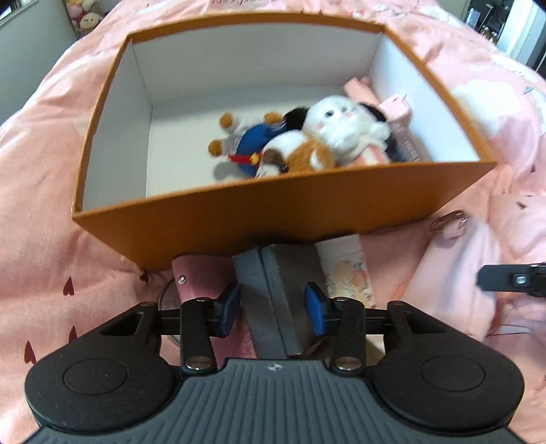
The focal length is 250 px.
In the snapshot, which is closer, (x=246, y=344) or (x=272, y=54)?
(x=246, y=344)

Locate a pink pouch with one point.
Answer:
(454, 279)

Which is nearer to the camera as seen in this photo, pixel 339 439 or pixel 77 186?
pixel 339 439

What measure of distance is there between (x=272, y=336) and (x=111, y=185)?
5.79 inches

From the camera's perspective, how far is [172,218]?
123 millimetres

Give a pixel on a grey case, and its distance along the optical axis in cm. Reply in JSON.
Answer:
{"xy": [283, 290], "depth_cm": 14.2}

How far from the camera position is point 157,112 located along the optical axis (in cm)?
27.2

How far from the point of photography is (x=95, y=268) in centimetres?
15.8

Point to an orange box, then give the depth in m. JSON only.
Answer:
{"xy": [280, 212], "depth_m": 0.145}

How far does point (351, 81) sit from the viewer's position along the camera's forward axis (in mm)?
273

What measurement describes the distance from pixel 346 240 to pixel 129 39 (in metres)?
0.29

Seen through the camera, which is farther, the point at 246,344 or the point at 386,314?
the point at 246,344

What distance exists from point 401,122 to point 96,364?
1.020ft

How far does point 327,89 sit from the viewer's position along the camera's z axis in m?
0.30

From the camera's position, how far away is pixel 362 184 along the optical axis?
134mm

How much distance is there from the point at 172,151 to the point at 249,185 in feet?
0.60

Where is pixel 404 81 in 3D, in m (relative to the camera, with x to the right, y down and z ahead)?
(0.148, -0.165, 0.226)

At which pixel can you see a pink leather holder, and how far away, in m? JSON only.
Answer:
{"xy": [198, 277], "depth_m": 0.170}

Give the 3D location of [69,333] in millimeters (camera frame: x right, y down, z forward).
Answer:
(-132, 69, 113)

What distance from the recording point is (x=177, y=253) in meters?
0.17

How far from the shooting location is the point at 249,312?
5.62 inches
